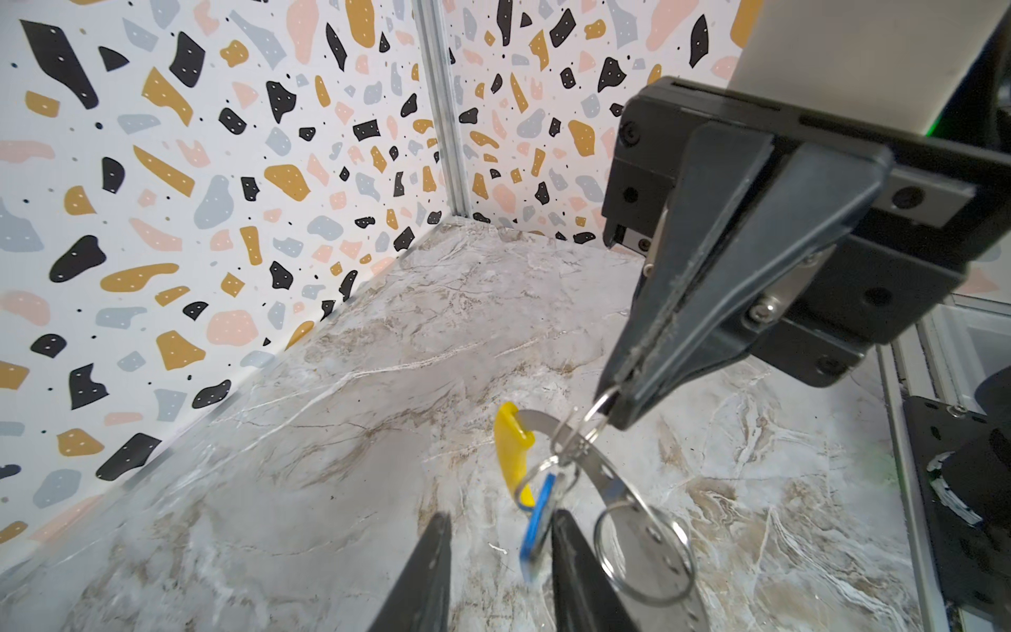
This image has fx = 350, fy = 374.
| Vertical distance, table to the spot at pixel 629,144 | 31.4 cm |
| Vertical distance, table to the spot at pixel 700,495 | 0.0 cm |
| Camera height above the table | 36.0 cm |
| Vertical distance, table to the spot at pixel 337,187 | 14.5 cm |
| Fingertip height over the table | 25.9 cm |
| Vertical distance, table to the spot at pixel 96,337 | 13.4 cm |
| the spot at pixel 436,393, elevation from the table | 0.0 cm |
